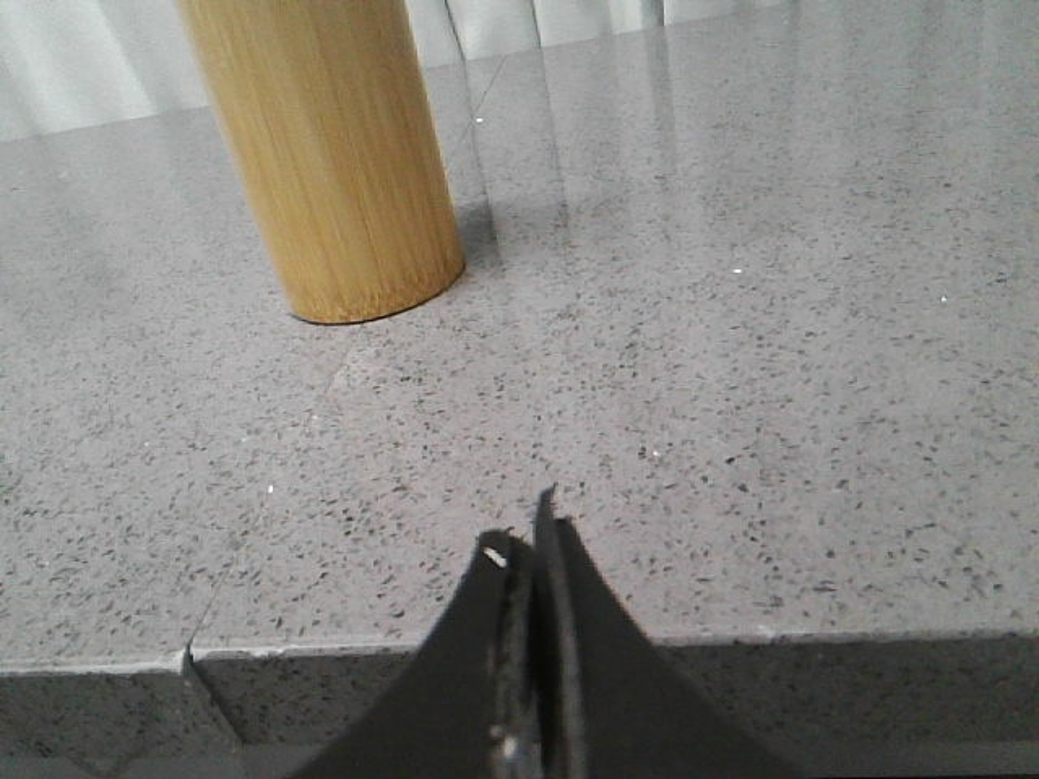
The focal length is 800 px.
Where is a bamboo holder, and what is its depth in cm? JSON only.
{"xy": [315, 80], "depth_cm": 27.4}
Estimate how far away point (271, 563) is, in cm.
21.4
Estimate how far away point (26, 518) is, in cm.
25.4
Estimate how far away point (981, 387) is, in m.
0.221
